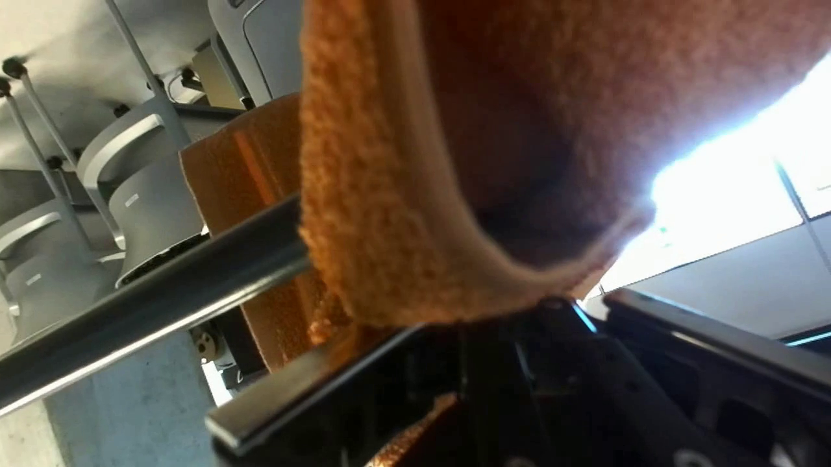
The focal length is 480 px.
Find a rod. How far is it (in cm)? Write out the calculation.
Pixel: (255, 257)
Edges: (135, 281), (164, 336)
Size in pixels = sqrt((164 - 135)^2 + (336 - 281)^2) = 62 px
True size ≈ 1.9 cm
Distance = focal length * true size / size in pixels = 480 * 1.9 / 62 = 14.7 cm
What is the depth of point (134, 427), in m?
1.984
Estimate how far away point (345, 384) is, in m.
0.094
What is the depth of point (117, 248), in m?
1.589
